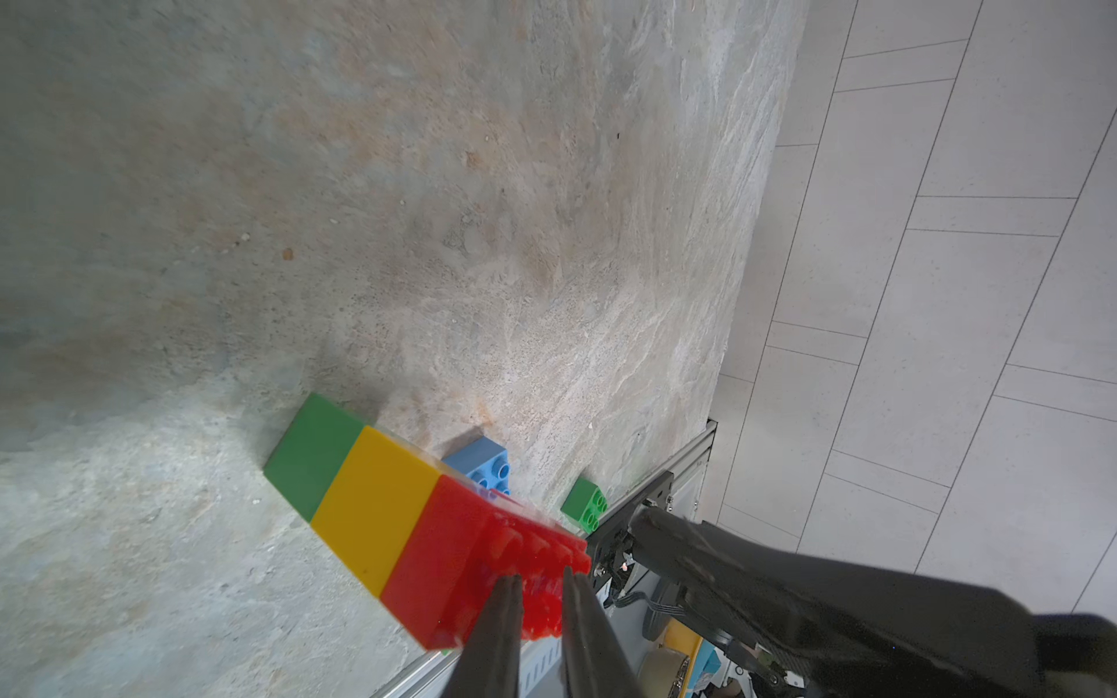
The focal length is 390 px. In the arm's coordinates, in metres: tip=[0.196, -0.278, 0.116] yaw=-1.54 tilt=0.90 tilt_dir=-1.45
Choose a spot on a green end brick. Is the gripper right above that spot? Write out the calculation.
Green end brick: pixel (308, 456)
Spot straight below the gripper: (530, 578)
Offset right in the image ≈ -0.018 m
Offset up in the image ≈ 0.009 m
Image right, in the arm's axes = (cos(yaw), sin(yaw)) = (cos(-1.54), sin(-1.54)) = (0.031, -1.000)
Image up, in the arm's axes = (-sin(yaw), cos(yaw)) = (1.000, 0.031)
Move = offset right × image right + offset up × image up = -0.018 × (0.031, -1.000) + 0.009 × (1.000, 0.031) = (0.008, 0.018) m
Target = tip + move = (0.196, -0.278) + (0.008, 0.018) = (0.204, -0.260) m
Distance to move = √(0.008² + 0.018²) = 0.01970 m
Lined up (within 0.02 m)? 0.01970 < 0.02, so yes
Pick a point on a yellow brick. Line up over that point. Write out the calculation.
Yellow brick: pixel (378, 495)
Spot straight below the gripper: (530, 578)
Offset right in the image ≈ -0.014 m
Offset up in the image ≈ 0.009 m
Image right, in the arm's axes = (cos(yaw), sin(yaw)) = (cos(-1.54), sin(-1.54)) = (0.031, -1.000)
Image up, in the arm's axes = (-sin(yaw), cos(yaw)) = (1.000, 0.031)
Move = offset right × image right + offset up × image up = -0.014 × (0.031, -1.000) + 0.009 × (1.000, 0.031) = (0.009, 0.014) m
Target = tip + move = (0.196, -0.278) + (0.009, 0.014) = (0.205, -0.264) m
Distance to move = √(0.009² + 0.014²) = 0.017 m
Lined up to begin with (within 0.02 m)? 0.017 < 0.02, so yes
